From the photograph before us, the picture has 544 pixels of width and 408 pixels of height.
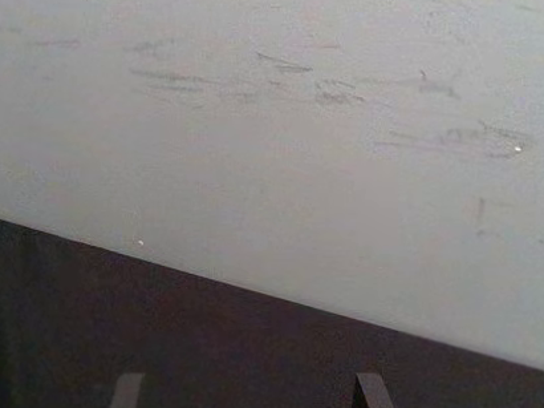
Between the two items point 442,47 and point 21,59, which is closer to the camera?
point 442,47

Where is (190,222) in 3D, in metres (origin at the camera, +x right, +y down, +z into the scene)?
(-0.068, 0.015, 0.427)

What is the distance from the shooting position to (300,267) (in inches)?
16.36

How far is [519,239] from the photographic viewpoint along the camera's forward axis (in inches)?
14.23

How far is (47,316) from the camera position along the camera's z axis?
0.36m

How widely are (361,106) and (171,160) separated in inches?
5.93

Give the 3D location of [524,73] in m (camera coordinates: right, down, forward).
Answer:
(0.148, -0.076, 0.323)

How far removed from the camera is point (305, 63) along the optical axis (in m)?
0.35

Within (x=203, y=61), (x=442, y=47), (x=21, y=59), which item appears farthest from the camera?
(x=21, y=59)

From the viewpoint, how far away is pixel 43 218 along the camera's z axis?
0.47 meters

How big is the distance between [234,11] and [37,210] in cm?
26.0

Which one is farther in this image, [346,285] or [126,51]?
[346,285]

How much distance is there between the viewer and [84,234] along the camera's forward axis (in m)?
0.46

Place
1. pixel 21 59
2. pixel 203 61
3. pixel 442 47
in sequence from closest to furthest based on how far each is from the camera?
1. pixel 442 47
2. pixel 203 61
3. pixel 21 59

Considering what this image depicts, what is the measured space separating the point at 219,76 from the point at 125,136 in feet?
0.31

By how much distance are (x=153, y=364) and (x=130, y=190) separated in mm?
157

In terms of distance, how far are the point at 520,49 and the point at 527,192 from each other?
0.292 ft

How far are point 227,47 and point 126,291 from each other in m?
0.20

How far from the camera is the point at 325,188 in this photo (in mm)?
384

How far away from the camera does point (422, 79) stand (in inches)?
13.33

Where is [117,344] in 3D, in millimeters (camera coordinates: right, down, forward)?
(-105, 96, 344)

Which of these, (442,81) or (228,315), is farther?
(228,315)

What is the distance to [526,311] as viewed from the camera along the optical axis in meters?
0.38
